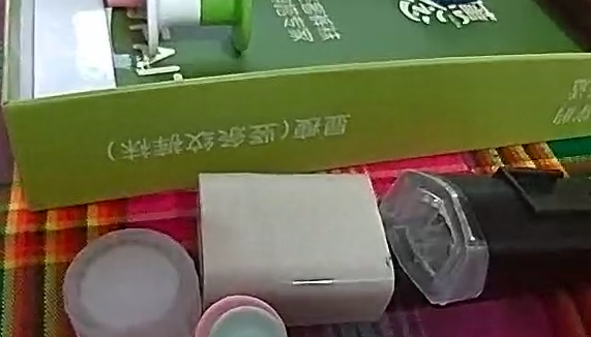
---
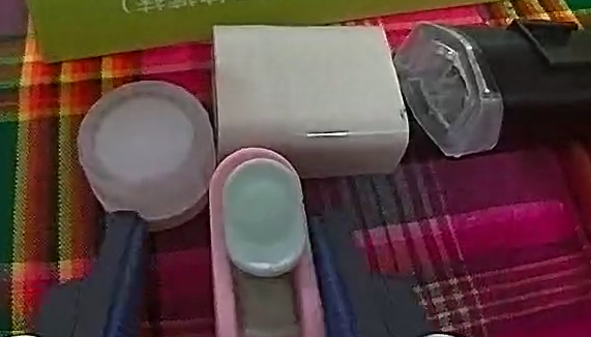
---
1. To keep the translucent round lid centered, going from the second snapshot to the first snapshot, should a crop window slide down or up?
down
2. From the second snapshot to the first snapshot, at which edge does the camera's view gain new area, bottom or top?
top
